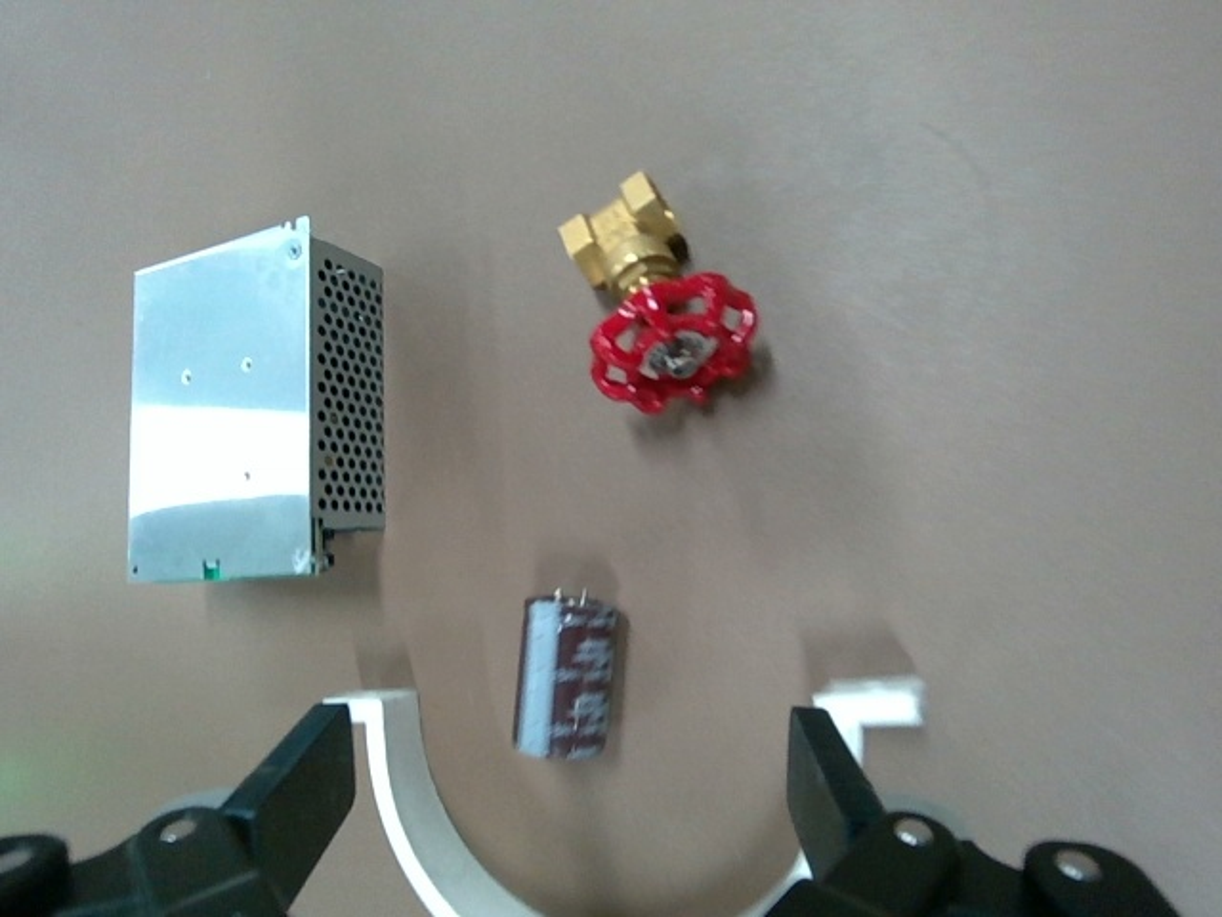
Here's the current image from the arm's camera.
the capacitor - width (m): 0.032
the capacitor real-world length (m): 0.050
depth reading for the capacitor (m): 0.234
